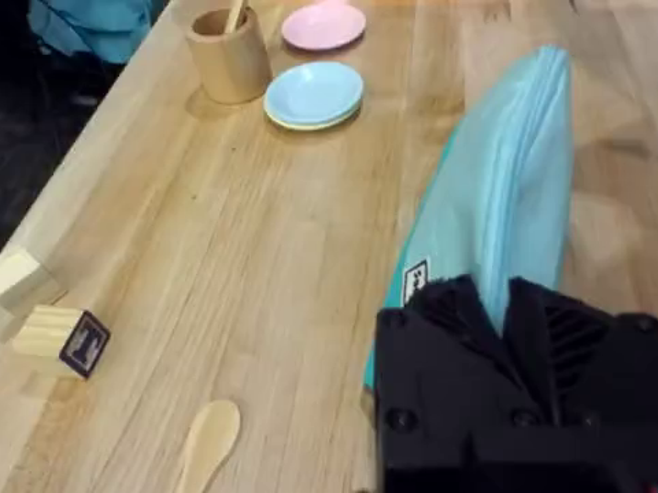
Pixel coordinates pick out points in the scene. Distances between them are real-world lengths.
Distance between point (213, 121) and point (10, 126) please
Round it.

It comes to 196 cm.

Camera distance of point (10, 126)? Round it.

Estimated at 199 cm.

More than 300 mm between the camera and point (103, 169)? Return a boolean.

true

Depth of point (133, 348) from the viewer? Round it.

Roughly 30 cm.

